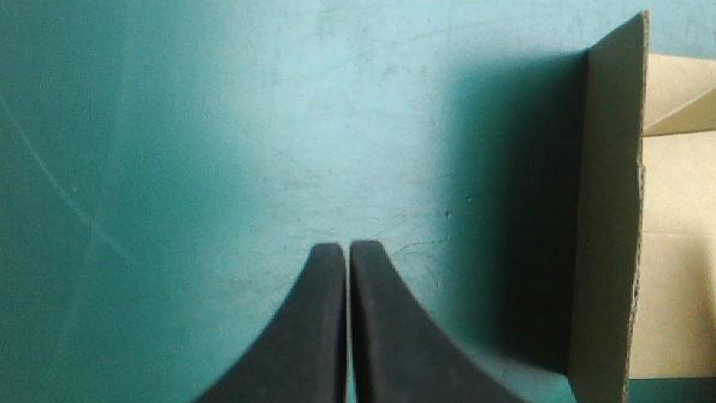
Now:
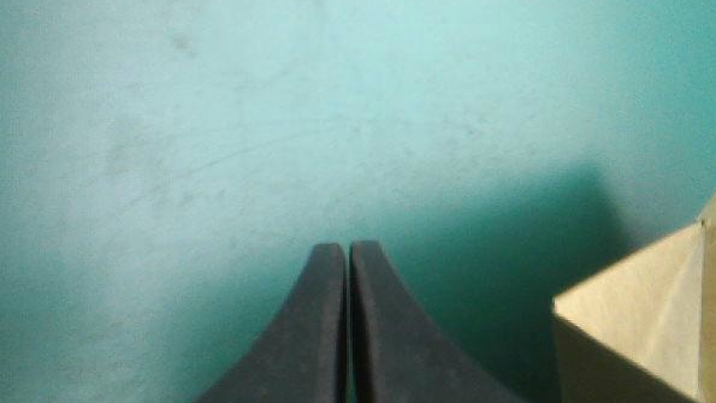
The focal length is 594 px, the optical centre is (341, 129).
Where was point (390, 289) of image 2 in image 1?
on the gripper
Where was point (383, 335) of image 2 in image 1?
on the gripper
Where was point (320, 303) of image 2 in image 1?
on the gripper
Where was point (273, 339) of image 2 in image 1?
on the gripper
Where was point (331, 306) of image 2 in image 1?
on the gripper
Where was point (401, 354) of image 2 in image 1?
on the gripper
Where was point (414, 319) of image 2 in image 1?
on the gripper
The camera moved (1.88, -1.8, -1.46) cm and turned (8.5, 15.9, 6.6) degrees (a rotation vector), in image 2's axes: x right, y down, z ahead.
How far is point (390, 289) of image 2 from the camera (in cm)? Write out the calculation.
Same point in image 1: it moves with the camera, so can't triangulate
Depth ≈ 9.7 cm
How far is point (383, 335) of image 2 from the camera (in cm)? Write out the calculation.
Same point in image 1: it moves with the camera, so can't triangulate
Depth ≈ 8.2 cm
